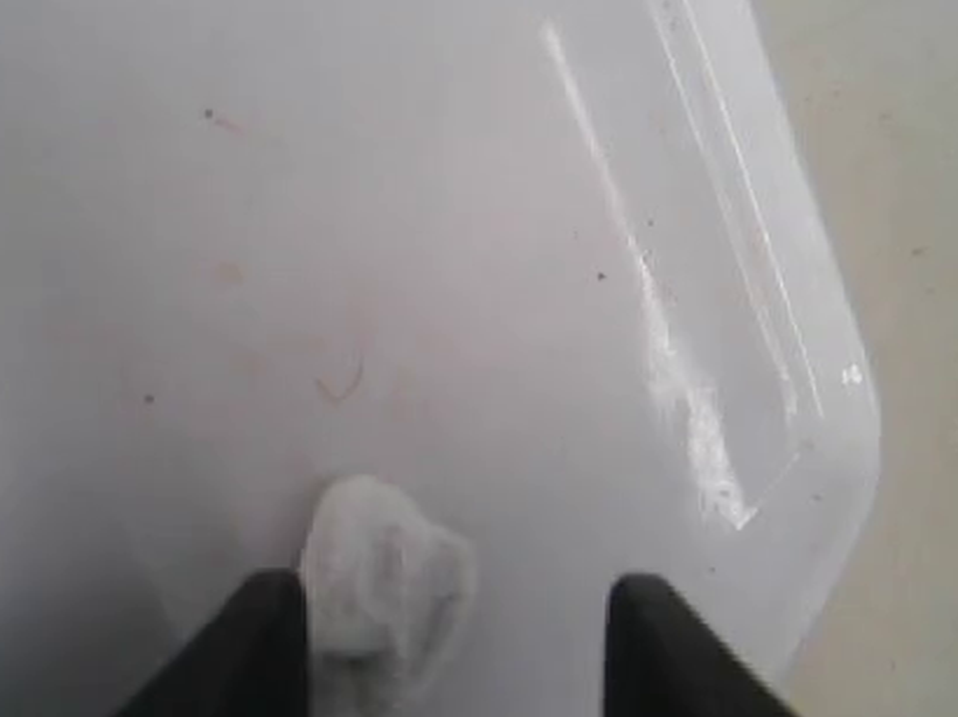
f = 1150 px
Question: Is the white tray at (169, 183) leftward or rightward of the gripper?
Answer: Left.

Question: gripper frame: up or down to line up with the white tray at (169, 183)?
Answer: Up.

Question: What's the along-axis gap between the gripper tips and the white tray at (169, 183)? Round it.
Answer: 3 cm.

